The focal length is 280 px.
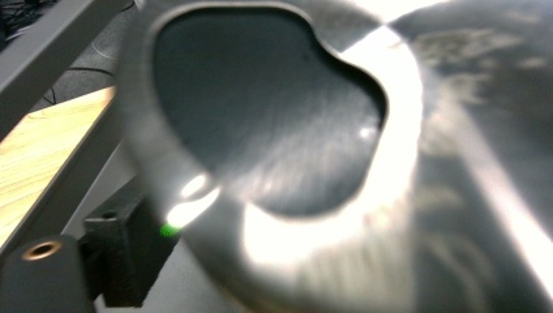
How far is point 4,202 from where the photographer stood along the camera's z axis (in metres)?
0.292

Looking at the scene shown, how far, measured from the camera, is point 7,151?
325 mm

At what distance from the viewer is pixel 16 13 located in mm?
1231
